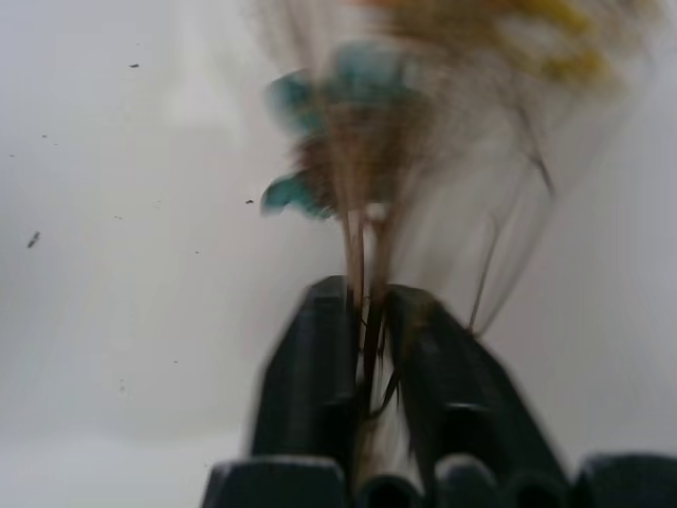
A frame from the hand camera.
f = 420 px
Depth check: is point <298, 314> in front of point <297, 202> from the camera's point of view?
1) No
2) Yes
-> 2
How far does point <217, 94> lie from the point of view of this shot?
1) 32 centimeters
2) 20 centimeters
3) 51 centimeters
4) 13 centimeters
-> 4
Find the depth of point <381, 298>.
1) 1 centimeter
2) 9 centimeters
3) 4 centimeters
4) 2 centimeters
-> 2
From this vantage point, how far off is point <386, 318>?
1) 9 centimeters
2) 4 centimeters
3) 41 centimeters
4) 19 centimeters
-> 1
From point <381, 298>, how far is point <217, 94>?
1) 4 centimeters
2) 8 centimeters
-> 2
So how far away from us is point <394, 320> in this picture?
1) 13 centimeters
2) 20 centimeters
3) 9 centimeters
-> 3
